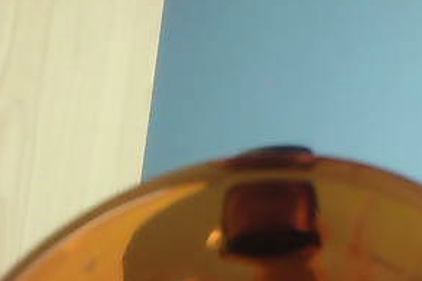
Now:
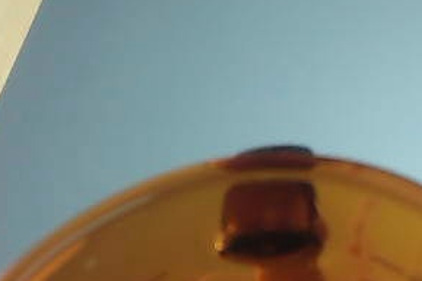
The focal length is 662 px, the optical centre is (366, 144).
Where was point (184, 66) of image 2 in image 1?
[304, 26]
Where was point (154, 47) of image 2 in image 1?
[272, 15]
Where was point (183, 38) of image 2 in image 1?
out of view
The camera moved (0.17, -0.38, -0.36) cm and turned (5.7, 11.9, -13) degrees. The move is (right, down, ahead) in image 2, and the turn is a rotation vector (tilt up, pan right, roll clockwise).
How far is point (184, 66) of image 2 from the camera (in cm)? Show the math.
Same point in image 1: (304, 26)
Lens distortion: small
Corrected for the turn = (304, 26) rotated by (-5.7, -11.9, 13) degrees = (185, 63)
Disparity in y = 63 - 66 = -3 px, too small to triangulate
Depth by eye ≈ 65.2 cm
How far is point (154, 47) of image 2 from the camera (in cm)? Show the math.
Same point in image 1: (272, 15)
Lens distortion: small
Corrected for the turn = (272, 15) rotated by (-5.7, -11.9, 13) degrees = (155, 43)
Disparity in y = 43 - 47 = -4 px, too small to triangulate
Depth by eye ≈ 65.2 cm
